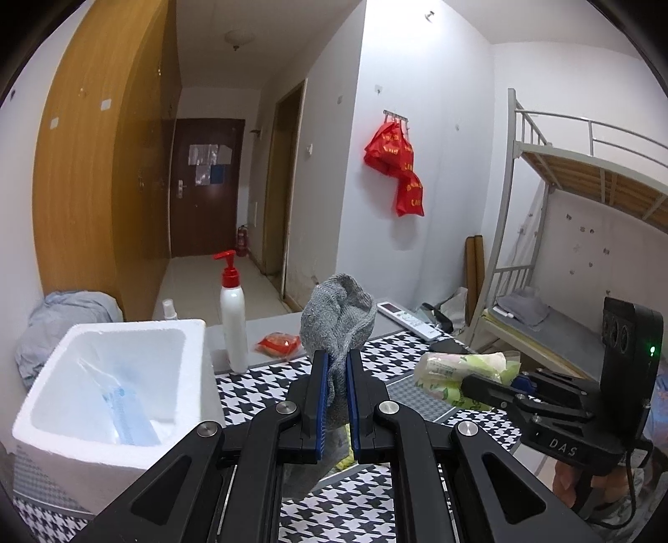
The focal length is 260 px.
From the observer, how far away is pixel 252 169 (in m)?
3.177

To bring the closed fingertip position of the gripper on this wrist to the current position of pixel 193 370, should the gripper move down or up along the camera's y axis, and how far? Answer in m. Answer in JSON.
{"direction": "down", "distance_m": 0.028}

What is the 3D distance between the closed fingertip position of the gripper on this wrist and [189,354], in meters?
0.138

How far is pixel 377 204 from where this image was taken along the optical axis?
1.501 m

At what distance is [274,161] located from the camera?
247.5 centimetres

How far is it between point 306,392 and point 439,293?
2.306 metres

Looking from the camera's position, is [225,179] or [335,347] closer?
[335,347]

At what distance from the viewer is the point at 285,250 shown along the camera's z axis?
2.220 metres

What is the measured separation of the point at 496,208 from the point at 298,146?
1.899m

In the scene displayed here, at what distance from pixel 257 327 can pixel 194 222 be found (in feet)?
11.347

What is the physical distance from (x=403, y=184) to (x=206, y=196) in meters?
2.933

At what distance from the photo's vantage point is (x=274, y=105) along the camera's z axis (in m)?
2.363

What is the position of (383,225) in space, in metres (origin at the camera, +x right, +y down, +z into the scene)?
(0.306, -0.416, 1.587)

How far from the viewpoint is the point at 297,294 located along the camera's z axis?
6.963 ft

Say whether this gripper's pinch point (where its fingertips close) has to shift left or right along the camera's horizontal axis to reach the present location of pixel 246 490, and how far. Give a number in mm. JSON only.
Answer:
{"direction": "left", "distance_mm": 20}

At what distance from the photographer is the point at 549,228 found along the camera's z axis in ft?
5.189

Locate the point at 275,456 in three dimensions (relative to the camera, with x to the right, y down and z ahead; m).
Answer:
(-0.016, 0.043, 0.055)

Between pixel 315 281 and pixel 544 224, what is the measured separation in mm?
2013

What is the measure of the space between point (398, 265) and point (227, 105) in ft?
11.023

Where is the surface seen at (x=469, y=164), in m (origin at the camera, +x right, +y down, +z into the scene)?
(1.159, -1.089, 1.813)

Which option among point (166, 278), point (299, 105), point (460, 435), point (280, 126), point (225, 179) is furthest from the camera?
point (225, 179)

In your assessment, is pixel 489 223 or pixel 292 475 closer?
pixel 292 475

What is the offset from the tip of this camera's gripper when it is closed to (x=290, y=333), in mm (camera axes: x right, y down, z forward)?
(-96, 55, 404)

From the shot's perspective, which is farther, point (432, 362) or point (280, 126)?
point (280, 126)

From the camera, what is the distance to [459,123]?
158.7 centimetres

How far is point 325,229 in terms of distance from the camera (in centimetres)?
159.6

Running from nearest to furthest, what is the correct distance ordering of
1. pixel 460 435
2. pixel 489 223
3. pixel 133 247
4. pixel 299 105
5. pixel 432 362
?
pixel 460 435 < pixel 432 362 < pixel 133 247 < pixel 299 105 < pixel 489 223
